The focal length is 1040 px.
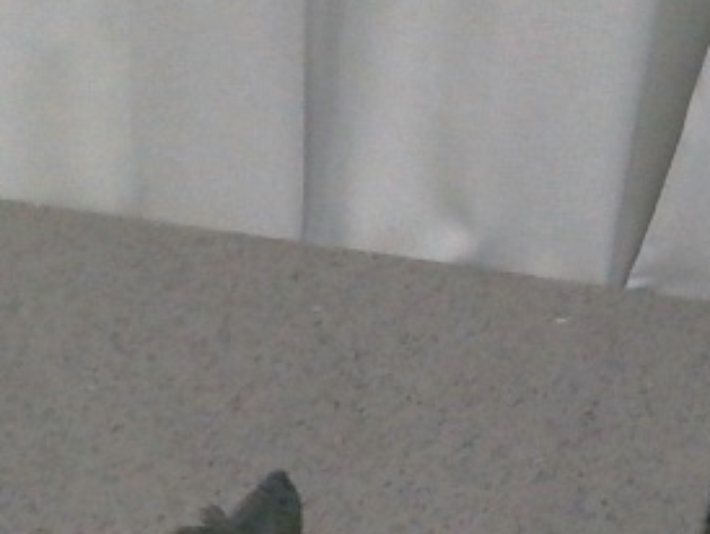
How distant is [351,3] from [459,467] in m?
0.249

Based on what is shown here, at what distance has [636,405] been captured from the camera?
20.41 inches

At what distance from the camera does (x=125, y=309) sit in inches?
21.94

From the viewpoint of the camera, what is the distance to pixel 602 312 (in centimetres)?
58.5

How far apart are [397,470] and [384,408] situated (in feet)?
0.143

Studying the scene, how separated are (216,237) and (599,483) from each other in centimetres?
27.5

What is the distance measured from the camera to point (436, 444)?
19.07 inches

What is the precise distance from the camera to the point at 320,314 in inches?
22.23

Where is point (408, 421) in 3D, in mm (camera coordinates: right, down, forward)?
(26, 75, 498)

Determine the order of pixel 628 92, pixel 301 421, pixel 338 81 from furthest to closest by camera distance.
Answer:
pixel 338 81
pixel 628 92
pixel 301 421

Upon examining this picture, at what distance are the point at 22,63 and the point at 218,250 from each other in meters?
0.151

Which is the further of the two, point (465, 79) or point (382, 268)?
point (382, 268)

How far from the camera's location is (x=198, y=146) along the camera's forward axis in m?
0.600

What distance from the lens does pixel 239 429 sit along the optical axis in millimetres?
485

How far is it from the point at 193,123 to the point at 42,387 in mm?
177

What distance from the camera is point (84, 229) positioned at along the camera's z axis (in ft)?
2.042

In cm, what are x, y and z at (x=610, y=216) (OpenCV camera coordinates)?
(14.4, -2.8, 58.0)

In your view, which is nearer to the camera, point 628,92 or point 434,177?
point 628,92

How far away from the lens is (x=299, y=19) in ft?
1.797

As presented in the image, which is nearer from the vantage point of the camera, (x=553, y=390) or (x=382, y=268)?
(x=553, y=390)

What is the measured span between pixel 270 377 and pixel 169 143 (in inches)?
6.45

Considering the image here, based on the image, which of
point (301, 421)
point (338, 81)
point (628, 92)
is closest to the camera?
point (301, 421)

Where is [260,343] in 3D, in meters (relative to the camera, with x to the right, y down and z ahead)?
(-0.049, 0.040, 0.541)
